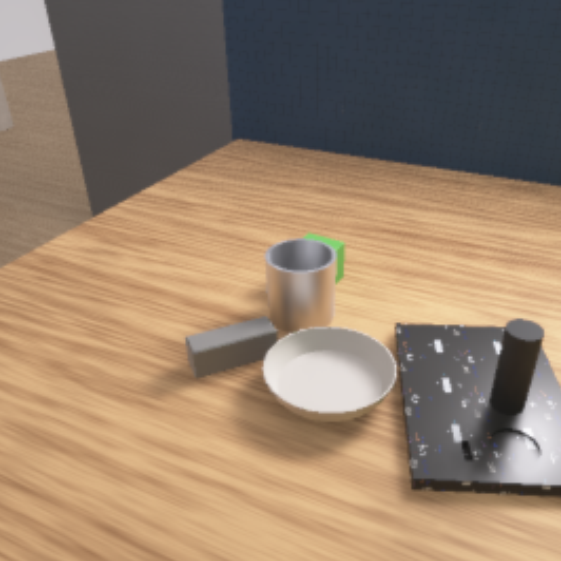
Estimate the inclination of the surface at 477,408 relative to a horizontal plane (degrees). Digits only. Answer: 1
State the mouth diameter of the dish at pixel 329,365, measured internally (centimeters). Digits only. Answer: 10.3
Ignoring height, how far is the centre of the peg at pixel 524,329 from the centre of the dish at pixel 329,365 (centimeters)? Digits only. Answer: 13.7
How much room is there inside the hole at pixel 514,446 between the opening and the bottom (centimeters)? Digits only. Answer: 0.3
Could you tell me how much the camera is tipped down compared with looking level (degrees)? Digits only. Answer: 31
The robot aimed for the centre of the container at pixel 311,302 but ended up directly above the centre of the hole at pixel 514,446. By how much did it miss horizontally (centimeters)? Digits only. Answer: 23.3
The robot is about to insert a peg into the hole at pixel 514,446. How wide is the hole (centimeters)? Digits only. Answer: 3.4
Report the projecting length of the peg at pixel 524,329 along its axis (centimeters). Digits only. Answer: 6.9
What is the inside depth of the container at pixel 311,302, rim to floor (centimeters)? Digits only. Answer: 6.3
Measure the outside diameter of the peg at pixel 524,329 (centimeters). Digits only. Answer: 2.6
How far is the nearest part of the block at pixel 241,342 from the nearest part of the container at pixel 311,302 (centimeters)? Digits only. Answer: 1.9
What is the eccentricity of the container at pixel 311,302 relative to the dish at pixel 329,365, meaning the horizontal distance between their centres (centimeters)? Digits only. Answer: 10.8
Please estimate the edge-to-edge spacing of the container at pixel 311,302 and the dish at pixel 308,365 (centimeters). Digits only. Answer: 2.4
